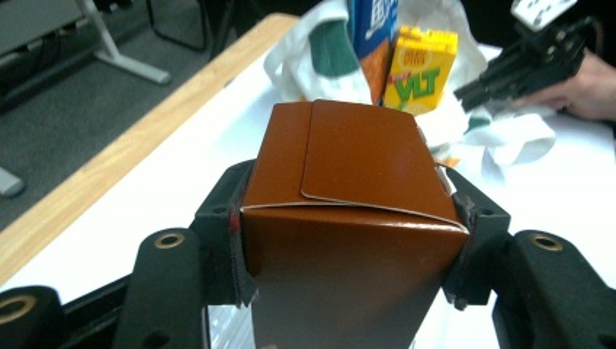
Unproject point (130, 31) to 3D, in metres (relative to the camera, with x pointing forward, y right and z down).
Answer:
(1.837, -1.039, -0.842)

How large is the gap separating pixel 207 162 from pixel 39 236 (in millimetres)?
190

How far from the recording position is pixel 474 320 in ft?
0.854

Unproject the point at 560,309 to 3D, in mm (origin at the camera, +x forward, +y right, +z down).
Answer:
(53, 43, 23)

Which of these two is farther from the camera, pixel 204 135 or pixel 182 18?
pixel 182 18

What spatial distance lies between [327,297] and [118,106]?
1603mm

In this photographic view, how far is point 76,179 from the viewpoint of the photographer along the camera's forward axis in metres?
0.383

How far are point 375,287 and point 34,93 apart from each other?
1.939 meters

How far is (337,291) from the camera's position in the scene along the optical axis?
0.086 meters

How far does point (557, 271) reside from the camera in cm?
6.1

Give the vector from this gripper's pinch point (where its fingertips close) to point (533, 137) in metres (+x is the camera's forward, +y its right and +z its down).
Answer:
(0.165, 0.192, -0.040)

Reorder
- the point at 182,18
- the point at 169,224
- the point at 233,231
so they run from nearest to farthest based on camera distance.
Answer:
the point at 233,231, the point at 169,224, the point at 182,18

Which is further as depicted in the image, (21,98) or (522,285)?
(21,98)

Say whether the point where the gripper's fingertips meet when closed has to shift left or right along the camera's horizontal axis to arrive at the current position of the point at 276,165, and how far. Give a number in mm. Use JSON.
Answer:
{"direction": "left", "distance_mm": 19}

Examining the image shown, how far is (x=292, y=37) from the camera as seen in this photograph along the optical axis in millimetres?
304

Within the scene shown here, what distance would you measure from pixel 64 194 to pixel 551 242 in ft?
1.492

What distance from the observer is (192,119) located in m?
0.422

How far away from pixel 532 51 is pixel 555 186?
0.154 metres

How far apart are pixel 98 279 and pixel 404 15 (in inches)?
19.38

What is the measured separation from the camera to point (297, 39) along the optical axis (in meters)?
0.301

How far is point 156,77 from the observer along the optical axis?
1484 mm

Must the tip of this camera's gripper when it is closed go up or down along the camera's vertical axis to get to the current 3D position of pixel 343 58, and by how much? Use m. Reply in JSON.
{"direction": "up", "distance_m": 0.107}

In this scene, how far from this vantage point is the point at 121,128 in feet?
4.309

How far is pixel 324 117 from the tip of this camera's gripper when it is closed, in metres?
0.030

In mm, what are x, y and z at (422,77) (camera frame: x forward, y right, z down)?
(356, 131, -109)

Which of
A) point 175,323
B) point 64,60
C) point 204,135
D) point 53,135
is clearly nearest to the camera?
point 175,323

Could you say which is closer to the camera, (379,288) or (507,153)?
(379,288)
